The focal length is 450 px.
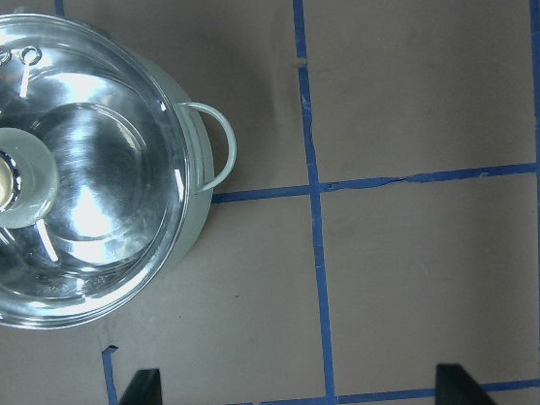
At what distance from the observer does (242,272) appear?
48.3 centimetres

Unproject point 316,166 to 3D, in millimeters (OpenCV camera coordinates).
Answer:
(49, -38, 471)

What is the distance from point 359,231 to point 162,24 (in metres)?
0.294

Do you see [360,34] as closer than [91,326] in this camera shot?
Yes

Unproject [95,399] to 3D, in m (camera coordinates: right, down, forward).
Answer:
(-0.198, 0.224, 0.501)

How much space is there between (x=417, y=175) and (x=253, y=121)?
0.590 ft

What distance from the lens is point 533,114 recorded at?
461 millimetres

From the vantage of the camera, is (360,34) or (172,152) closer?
(172,152)

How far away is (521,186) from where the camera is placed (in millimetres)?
469

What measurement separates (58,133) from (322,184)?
10.43 inches

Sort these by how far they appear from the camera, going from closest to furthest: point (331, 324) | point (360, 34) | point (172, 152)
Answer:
1. point (172, 152)
2. point (360, 34)
3. point (331, 324)

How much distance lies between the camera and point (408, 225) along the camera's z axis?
1.559 feet

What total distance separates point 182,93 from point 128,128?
72 mm

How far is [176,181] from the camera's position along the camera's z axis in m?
0.349

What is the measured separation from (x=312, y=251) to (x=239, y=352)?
139 mm

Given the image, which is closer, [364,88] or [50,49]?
[50,49]

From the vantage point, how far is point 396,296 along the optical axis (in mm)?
483

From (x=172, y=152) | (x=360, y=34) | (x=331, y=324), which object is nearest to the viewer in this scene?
(x=172, y=152)

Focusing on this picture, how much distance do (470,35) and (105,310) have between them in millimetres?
429

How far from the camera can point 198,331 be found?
19.33 inches

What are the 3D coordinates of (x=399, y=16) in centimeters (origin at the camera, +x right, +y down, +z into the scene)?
(13.0, -18.6, 45.4)

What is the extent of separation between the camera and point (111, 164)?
16.84 inches

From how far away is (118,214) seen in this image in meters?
0.423
